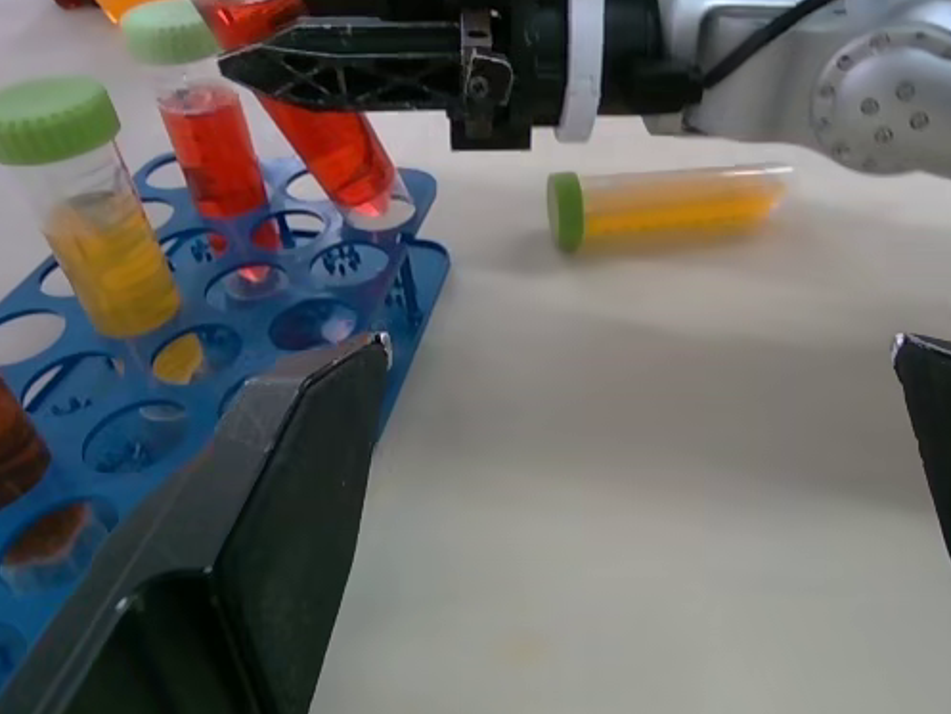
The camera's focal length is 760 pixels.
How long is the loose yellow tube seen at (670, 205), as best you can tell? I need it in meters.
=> Approximately 0.113 m.
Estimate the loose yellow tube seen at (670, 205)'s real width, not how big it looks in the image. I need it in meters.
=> Just about 0.035 m.
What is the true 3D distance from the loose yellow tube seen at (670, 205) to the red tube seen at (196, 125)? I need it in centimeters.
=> 20.5 cm or so.
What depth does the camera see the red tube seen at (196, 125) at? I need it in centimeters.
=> 28.4 cm from the camera.
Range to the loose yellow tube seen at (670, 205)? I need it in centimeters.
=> Estimated at 36.2 cm.
